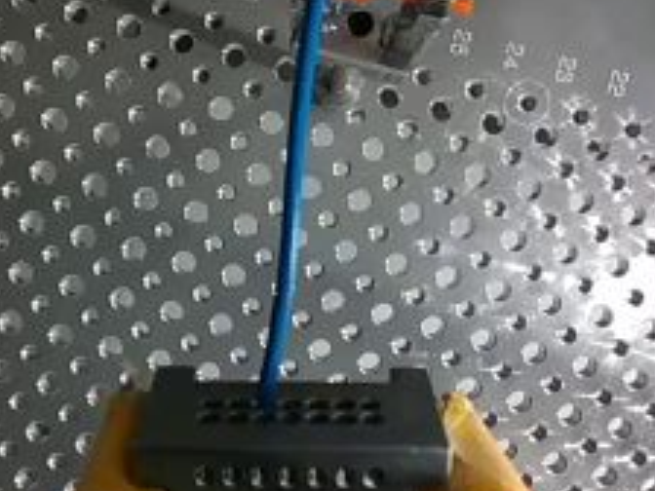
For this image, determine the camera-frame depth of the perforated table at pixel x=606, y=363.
13.6 inches
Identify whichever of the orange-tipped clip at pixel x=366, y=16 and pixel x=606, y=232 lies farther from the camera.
Pixel x=606, y=232
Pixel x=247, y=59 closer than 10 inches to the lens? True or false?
False
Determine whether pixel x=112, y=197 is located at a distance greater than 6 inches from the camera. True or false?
True
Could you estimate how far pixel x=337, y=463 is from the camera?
4.4 inches
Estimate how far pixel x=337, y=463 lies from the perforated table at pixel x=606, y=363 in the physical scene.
10.1 inches
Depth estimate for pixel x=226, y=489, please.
4.4 inches
